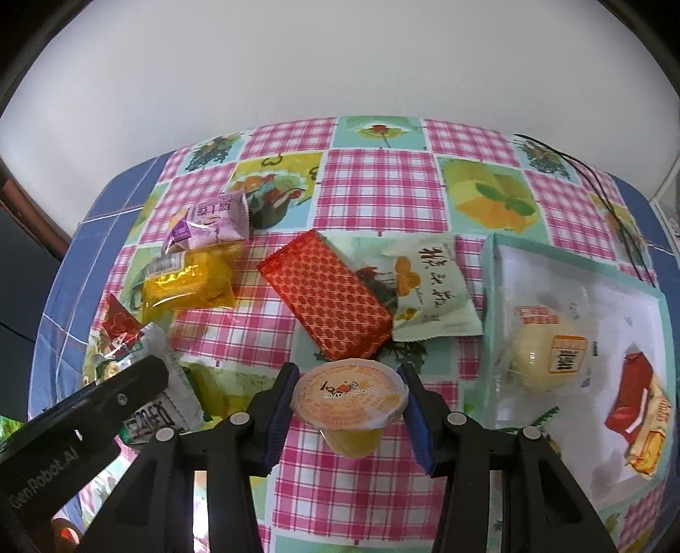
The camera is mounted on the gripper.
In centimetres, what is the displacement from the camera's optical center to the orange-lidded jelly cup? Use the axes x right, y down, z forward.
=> (0.2, 3.7, 9.1)
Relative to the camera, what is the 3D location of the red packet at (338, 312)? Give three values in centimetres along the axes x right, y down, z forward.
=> (-0.4, 0.9, 18.5)
